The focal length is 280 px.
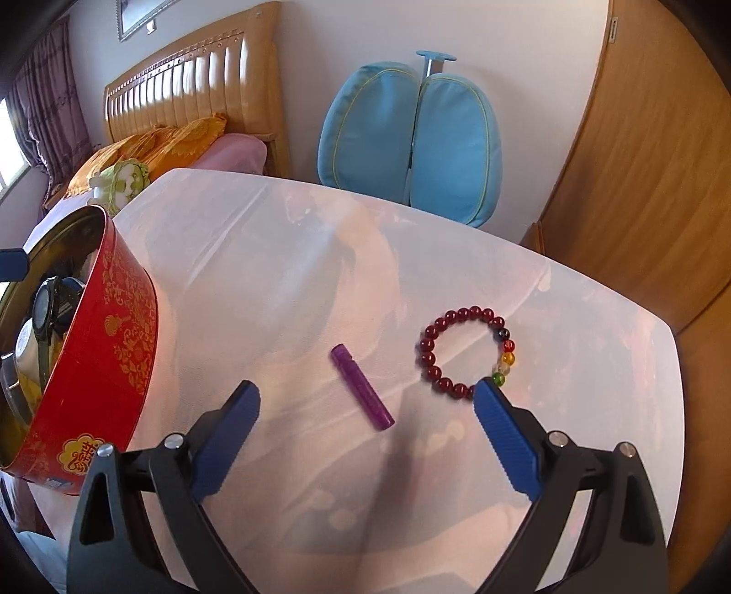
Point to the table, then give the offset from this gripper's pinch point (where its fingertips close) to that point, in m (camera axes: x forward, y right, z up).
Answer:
(274, 255), offset (0.097, -0.081, 0.078)

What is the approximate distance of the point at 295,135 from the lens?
101.0 cm

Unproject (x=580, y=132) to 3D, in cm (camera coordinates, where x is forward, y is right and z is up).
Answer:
(56.7, 67.3, 54.9)

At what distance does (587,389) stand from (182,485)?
0.247 m

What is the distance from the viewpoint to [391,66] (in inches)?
17.59

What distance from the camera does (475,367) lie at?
175mm

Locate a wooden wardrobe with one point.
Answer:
[663,160]

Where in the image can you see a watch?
(45, 311)

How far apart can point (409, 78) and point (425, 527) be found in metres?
0.704

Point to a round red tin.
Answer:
(114, 329)

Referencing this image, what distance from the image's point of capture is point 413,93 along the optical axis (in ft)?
1.566

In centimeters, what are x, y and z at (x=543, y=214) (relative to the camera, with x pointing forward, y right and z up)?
(85.6, 65.0, 33.4)

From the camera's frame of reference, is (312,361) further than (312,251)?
No

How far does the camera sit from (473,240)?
0.246 m

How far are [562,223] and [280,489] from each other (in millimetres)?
919

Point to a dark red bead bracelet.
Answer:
[466, 352]

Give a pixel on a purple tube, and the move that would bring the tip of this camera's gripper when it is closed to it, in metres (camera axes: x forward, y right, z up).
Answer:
(363, 388), offset (0.031, -0.004, -0.013)

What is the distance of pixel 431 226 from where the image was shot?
0.832 ft

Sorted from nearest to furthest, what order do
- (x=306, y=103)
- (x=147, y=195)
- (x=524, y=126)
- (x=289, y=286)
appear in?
(x=289, y=286) < (x=147, y=195) < (x=524, y=126) < (x=306, y=103)

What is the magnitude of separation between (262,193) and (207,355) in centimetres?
19.5

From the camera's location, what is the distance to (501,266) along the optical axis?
0.749 ft

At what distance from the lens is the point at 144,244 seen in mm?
237
